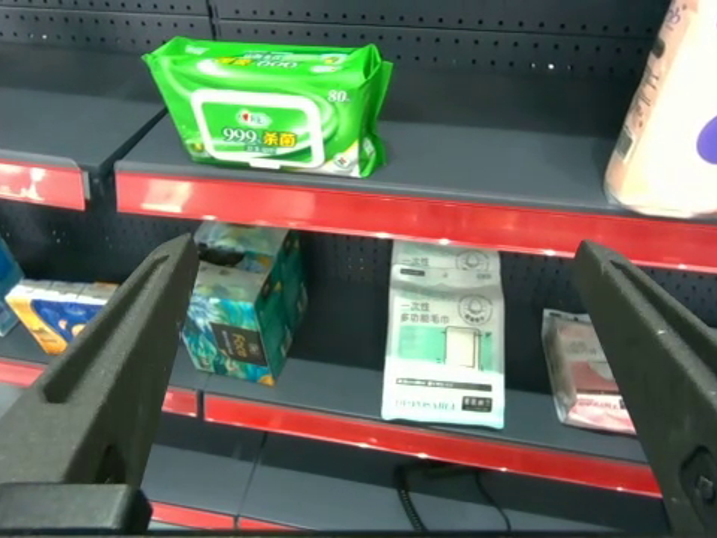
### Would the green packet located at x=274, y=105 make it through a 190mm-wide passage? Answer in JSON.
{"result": true}

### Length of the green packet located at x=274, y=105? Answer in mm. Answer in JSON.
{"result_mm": 177}

